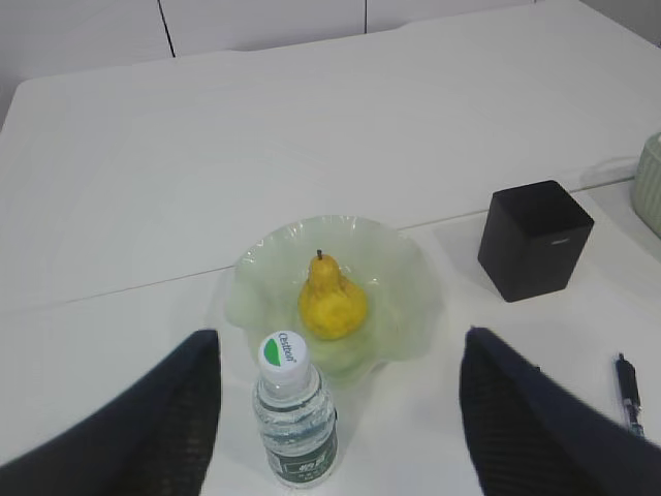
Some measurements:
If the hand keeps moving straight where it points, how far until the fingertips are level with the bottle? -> 6.9 inches
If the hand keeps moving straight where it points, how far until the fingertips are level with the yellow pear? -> 13.4 inches
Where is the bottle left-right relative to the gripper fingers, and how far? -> Left: 1.1 inches
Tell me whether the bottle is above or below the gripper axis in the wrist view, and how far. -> Down: 6.1 inches
